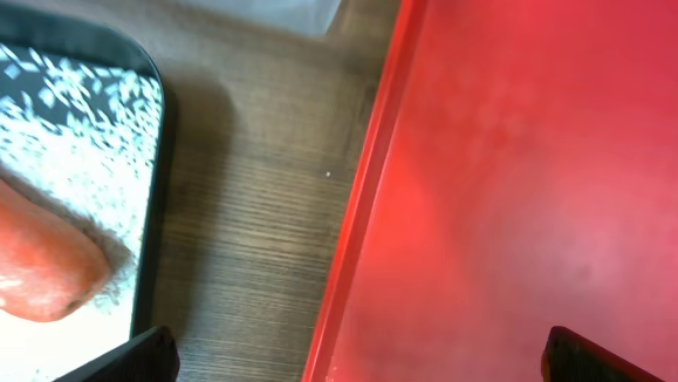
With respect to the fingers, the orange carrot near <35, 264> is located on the left.
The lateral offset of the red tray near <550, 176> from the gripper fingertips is 10.6 centimetres right.
